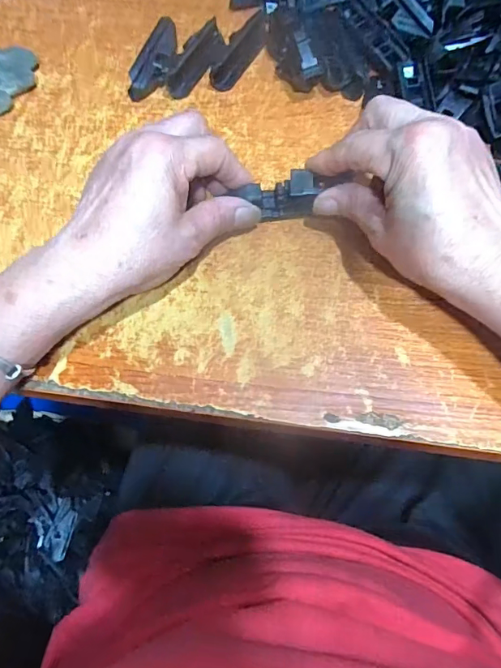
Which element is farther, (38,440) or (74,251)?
(38,440)

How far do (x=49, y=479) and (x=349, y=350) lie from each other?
2.124 feet

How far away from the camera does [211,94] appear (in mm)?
364

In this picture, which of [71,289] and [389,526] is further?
[389,526]

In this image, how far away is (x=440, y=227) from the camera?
0.744ft

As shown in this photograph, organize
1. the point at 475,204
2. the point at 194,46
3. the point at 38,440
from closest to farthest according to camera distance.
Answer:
the point at 475,204 → the point at 194,46 → the point at 38,440

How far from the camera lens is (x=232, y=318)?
0.29m

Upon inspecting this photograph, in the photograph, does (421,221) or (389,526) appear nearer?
(421,221)

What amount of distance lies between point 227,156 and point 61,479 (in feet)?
2.15

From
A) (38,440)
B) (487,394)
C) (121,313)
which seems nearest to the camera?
(487,394)

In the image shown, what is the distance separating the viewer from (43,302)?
0.23 metres

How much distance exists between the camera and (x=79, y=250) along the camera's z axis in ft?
0.81

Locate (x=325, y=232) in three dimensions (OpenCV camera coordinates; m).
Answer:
(0.050, -0.068, 0.315)

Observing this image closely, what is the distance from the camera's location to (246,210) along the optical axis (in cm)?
30.0

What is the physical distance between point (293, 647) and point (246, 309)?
7.35 inches

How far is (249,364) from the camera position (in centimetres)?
28.2

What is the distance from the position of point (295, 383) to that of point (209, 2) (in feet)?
1.15

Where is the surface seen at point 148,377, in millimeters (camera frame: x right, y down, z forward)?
(-61, 26, 280)

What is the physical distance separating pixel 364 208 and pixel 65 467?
2.306 ft

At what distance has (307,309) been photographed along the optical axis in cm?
29.4

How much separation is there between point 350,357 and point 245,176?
134 mm

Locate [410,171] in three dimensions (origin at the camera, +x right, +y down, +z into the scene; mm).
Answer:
(78, -79, 227)

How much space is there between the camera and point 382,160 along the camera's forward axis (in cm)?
24.1
